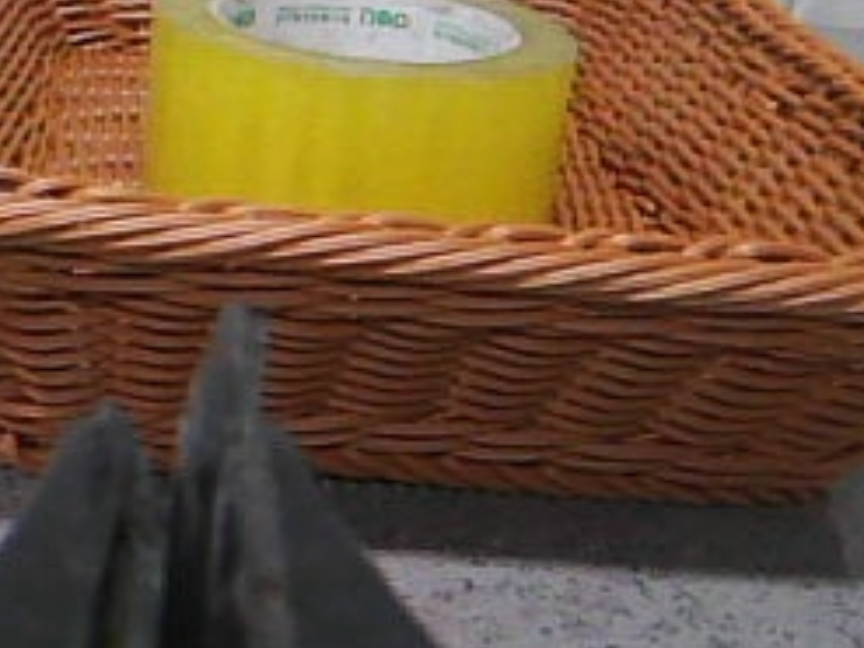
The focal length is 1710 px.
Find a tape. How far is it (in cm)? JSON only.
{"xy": [365, 92], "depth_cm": 39.9}
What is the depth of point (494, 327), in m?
0.30
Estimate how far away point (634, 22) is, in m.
0.56
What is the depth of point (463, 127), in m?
0.40
